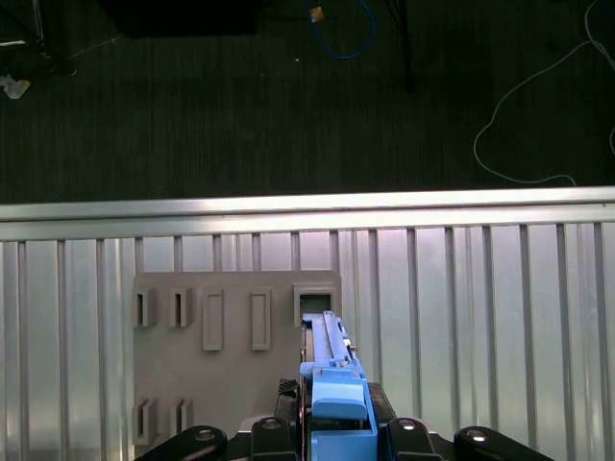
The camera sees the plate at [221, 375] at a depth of 38 centimeters.
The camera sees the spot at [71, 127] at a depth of 119 centimeters.
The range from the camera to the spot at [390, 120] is 122 centimeters.
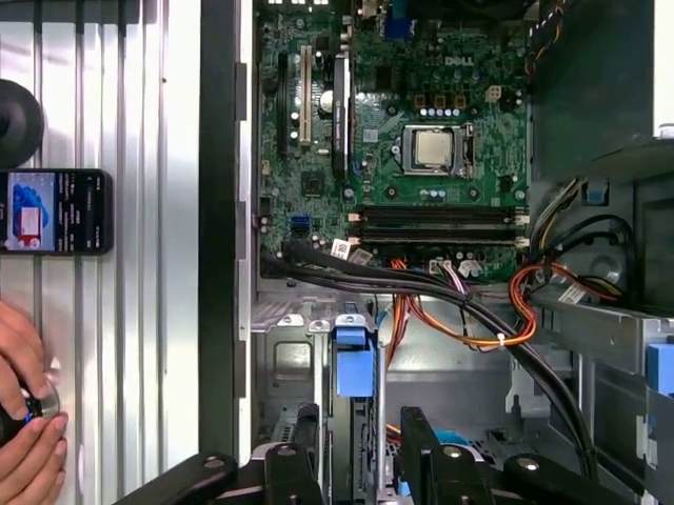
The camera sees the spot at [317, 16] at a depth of 37 centimeters.
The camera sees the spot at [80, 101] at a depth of 39 centimeters.
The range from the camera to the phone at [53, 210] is 38 centimeters.
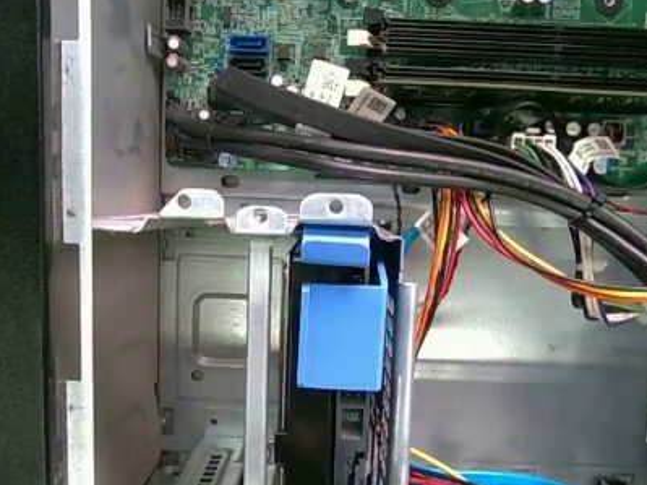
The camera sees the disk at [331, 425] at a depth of 16 centimeters.
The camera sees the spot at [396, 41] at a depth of 28 centimeters.
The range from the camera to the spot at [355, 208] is 15 centimeters.
